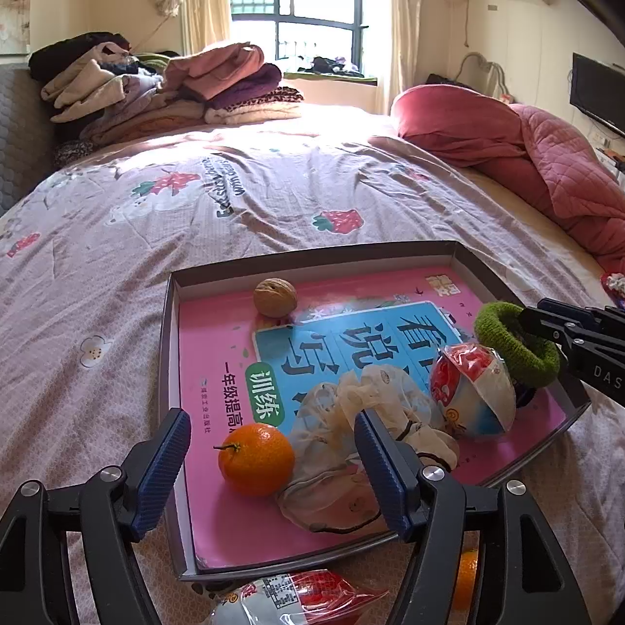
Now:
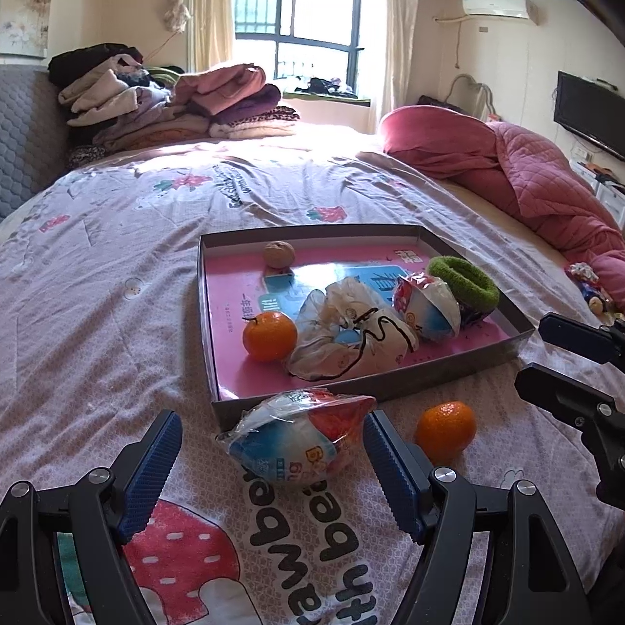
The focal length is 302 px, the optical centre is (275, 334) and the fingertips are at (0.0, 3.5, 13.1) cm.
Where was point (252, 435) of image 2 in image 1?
out of view
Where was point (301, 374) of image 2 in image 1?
[299, 522]
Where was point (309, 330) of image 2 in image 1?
[311, 452]
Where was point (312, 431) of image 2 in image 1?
out of view
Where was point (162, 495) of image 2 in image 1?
out of view
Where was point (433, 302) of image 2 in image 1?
[487, 400]
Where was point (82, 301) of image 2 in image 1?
[37, 368]
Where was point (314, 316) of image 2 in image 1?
[320, 430]
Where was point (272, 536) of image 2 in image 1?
out of view
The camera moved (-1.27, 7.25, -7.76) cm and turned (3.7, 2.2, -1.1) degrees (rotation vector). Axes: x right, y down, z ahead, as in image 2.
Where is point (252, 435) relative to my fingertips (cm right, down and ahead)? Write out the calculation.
Same point in image 1: out of view, so can't triangulate
Depth ≈ 13.6 cm
Right of the camera ≈ -1.1 cm
Down from the camera ≈ 4.7 cm
Offset = (right, down, depth) - fingertips = (-1.1, 4.7, 13.6) - (0.0, 3.5, 13.1) = (-1.1, 1.2, 0.5) cm
Is that point where the fingertips would close? maybe
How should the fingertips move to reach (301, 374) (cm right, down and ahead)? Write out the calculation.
Same point in image 1: (299, 522)
Lens distortion: too large to triangulate
Depth ≈ 19.8 cm
Right of the camera = (x - centre x) * depth / focal length = (301 - 275) * 19.8 / 302 = 1.7 cm
Down from the camera = (y - centre y) * depth / focal length = (374 - 334) * 19.8 / 302 = 2.6 cm
Offset = (right, down, depth) - fingertips = (1.7, 2.6, 19.8) - (0.0, 3.5, 13.1) = (1.7, -0.9, 6.7) cm
Is that point where the fingertips would close? no
